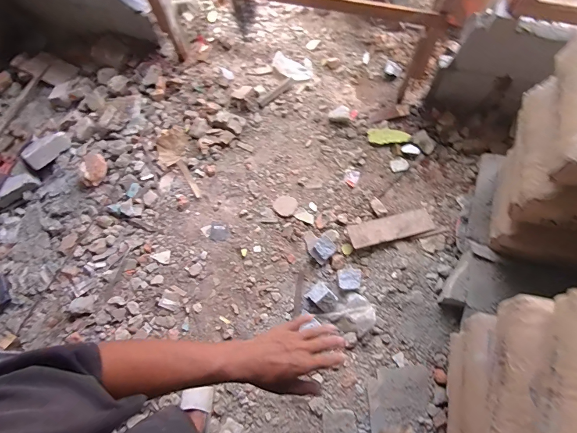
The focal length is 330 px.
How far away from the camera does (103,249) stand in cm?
138.8

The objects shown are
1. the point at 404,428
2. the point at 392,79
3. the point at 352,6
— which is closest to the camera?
the point at 404,428

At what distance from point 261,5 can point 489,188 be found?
4.911 feet

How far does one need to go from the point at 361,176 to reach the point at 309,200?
0.248 meters

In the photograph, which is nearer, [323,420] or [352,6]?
[323,420]

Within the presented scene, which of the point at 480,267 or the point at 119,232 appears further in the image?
the point at 119,232

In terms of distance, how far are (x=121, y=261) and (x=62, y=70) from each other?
1137 millimetres

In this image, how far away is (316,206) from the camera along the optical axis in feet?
4.619

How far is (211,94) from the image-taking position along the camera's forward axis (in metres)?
1.592

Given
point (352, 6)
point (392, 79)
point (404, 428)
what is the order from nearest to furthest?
point (404, 428) → point (352, 6) → point (392, 79)

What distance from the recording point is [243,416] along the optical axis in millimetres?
1163

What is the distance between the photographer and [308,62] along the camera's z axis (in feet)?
5.462

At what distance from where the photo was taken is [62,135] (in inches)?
58.33

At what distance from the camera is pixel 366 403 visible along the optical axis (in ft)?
3.653

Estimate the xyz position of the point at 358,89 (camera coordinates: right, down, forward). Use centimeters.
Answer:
(33.6, -61.0, 159.2)

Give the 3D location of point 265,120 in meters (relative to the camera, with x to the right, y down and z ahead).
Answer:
(-0.110, -0.452, 1.555)

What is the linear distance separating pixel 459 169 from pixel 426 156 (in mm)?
145

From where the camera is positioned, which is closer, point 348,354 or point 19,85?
point 348,354

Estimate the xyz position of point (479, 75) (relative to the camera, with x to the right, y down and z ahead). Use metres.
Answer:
(0.786, -0.582, 1.364)

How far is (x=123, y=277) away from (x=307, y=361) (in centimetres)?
114.2

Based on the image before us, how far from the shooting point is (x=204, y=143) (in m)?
1.515

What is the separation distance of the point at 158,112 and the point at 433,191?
50.52 inches

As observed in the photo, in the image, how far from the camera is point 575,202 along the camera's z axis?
769mm
